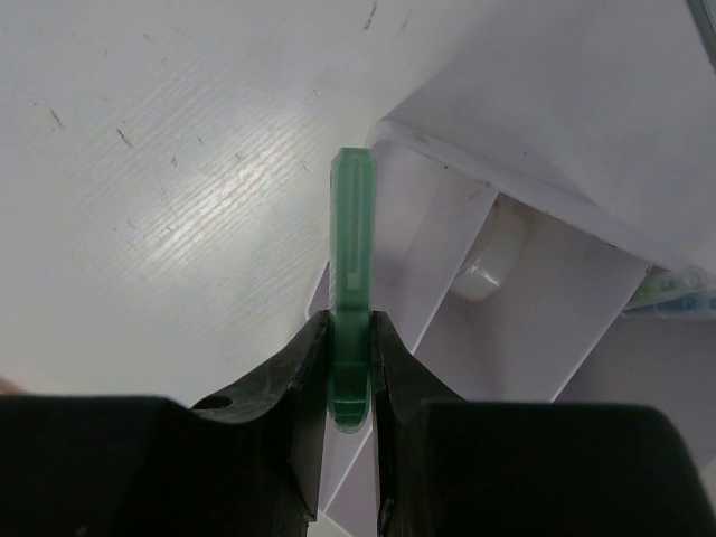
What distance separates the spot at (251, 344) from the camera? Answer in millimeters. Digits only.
293
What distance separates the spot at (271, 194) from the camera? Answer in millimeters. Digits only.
251
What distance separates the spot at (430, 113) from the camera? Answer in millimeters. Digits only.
230
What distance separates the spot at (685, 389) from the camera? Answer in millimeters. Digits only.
162
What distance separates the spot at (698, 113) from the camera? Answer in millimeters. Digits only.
227
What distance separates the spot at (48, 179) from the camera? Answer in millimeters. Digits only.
250
